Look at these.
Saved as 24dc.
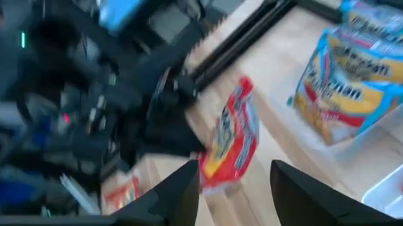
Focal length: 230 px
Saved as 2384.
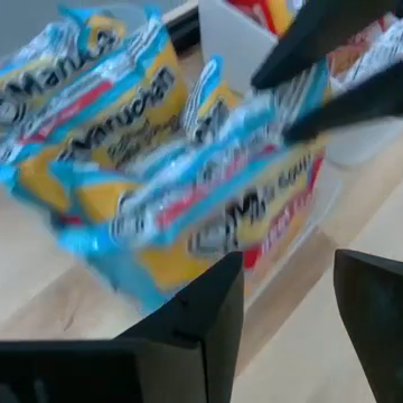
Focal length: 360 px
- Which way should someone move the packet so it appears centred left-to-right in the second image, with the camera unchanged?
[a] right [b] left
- a
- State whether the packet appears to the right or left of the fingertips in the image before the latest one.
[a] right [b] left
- a
